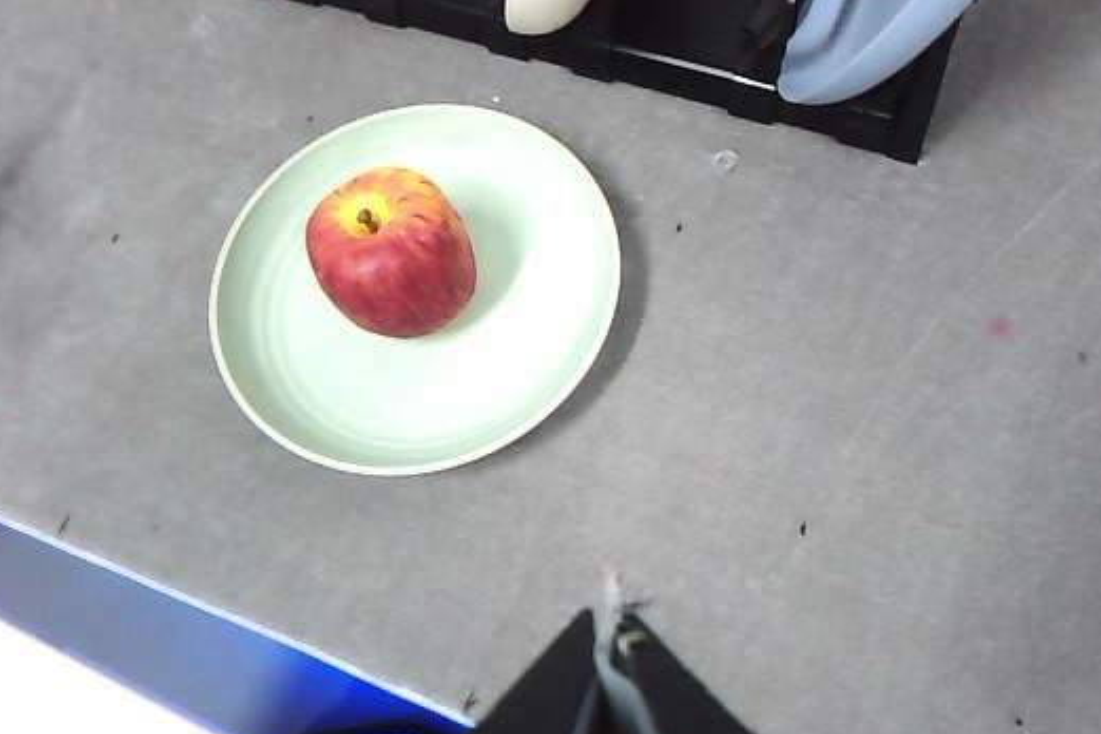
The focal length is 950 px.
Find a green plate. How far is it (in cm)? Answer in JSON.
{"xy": [361, 401], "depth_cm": 45.7}
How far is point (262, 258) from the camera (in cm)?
47.7
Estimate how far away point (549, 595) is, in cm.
42.2
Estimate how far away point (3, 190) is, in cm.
53.0
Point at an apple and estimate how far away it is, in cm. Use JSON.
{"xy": [389, 243], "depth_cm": 40.7}
